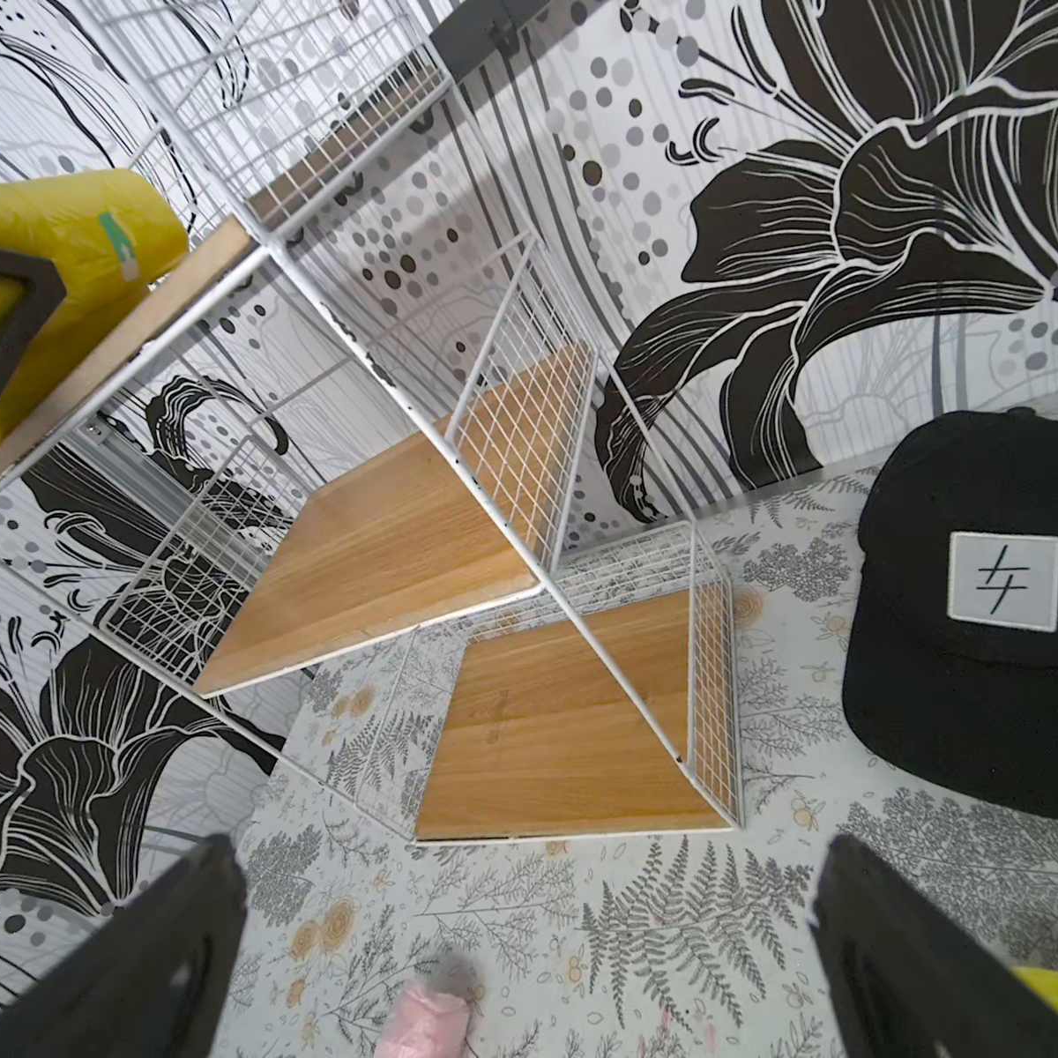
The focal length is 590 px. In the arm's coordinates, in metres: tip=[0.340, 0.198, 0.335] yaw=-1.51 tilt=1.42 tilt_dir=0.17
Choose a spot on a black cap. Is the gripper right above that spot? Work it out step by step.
Black cap: pixel (1046, 622)
Going straight down, the gripper lands: below the image
Error right in the image ≈ 0.152 m
Error up in the image ≈ 0.183 m
Image right, in the arm's axes = (cos(yaw), sin(yaw)) = (cos(-1.51), sin(-1.51)) = (0.061, -0.998)
Image up, in the arm's axes = (-sin(yaw), cos(yaw)) = (0.998, 0.061)
Move = error right × image right + error up × image up = 0.152 × (0.061, -0.998) + 0.183 × (0.998, 0.061) = (0.192, -0.141) m
New position = tip + move = (0.340, 0.198) + (0.192, -0.141) = (0.532, 0.057) m
Distance to move = √(0.192² + (-0.141)²) = 0.238 m
Lined up (within 0.02 m)? 0.238 ≥ 0.02, so no
